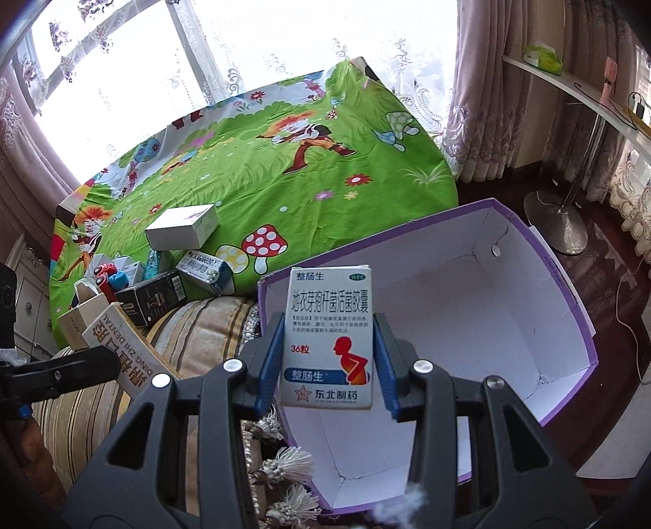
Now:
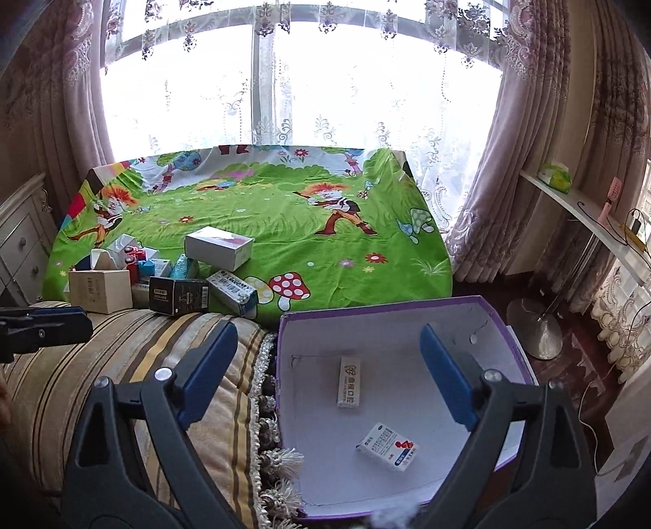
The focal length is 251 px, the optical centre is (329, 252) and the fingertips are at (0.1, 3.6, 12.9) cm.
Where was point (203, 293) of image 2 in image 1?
[175, 285]
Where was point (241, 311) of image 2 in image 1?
[215, 290]
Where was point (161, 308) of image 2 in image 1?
[134, 321]
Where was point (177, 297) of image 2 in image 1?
[144, 305]
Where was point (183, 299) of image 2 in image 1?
[153, 303]
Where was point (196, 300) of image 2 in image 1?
[170, 296]
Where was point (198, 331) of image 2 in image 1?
[170, 336]
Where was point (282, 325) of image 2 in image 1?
[260, 293]
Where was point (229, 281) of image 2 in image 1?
[197, 261]
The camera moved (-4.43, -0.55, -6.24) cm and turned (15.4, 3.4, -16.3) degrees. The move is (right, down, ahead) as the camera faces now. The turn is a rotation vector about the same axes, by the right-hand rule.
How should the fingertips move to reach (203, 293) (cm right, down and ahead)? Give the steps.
In image 1: (175, 285)
Lens distortion: too large to triangulate
Depth by eye ≈ 28.8 cm
Right of the camera ≈ -16.0 cm
Down from the camera ≈ 5.2 cm
From the fingertips = (right, down, depth) − fingertips = (-16.0, 5.2, 28.8) − (0.1, 3.6, 12.9) = (-16.1, 1.6, 15.9) cm
Between the fingers? no
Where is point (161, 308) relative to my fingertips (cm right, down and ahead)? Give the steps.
In image 1: (134, 321)
Lens distortion: too large to triangulate
Depth by eye ≈ 22.1 cm
Right of the camera ≈ -18.1 cm
Down from the camera ≈ 6.0 cm
From the fingertips = (right, down, depth) − fingertips = (-18.1, 6.0, 22.1) − (0.1, 3.6, 12.9) = (-18.2, 2.4, 9.2) cm
Between the fingers? no
